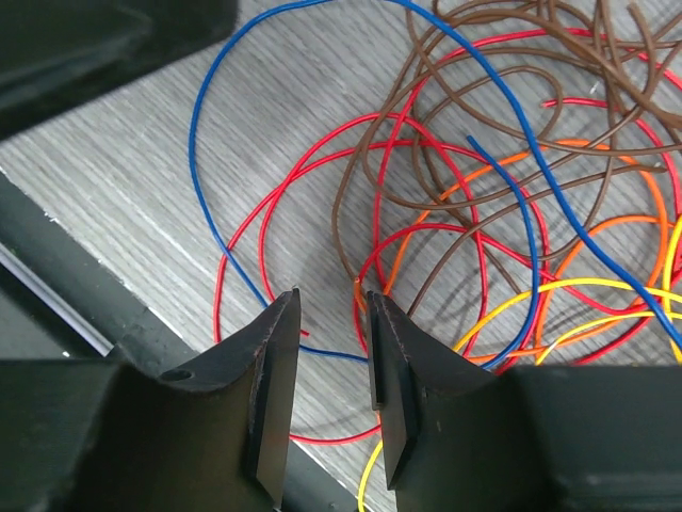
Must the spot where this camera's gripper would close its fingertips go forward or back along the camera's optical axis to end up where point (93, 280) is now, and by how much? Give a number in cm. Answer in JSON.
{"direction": "forward", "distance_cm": 3.7}

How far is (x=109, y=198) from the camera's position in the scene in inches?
6.38

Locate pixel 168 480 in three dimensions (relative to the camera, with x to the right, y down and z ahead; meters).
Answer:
(-0.020, 0.025, 0.046)

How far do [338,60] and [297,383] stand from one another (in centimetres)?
12.4

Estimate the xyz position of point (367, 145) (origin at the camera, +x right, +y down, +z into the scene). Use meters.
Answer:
(0.008, -0.037, 0.142)

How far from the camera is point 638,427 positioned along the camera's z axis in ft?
0.104

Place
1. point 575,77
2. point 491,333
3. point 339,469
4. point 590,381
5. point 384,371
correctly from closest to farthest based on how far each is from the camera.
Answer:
point 590,381, point 384,371, point 575,77, point 491,333, point 339,469

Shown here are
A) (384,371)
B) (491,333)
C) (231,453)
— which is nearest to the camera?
(231,453)

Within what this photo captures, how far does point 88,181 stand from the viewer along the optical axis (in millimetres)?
162

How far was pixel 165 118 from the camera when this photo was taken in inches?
6.05

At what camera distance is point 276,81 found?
0.482 ft

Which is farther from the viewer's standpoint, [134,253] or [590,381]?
[134,253]

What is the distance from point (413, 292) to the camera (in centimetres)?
15.7

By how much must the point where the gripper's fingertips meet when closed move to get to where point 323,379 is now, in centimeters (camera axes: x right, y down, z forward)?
(-0.5, 3.2, 2.0)

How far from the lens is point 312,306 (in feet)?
0.535

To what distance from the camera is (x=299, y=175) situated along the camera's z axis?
0.500ft

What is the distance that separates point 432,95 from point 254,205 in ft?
0.245

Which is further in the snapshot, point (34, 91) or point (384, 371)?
point (384, 371)

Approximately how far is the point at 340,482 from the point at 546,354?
0.101 m

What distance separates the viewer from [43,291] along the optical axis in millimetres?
186

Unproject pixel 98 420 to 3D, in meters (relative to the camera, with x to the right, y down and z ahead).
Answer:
(-0.020, 0.013, 0.033)

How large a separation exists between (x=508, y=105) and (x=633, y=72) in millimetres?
39

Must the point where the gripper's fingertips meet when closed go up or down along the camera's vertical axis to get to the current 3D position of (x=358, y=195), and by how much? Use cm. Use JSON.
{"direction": "up", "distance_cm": 4.0}

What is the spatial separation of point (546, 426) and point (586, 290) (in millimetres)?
139

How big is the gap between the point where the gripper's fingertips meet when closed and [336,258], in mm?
19

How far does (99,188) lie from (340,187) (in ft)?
0.312
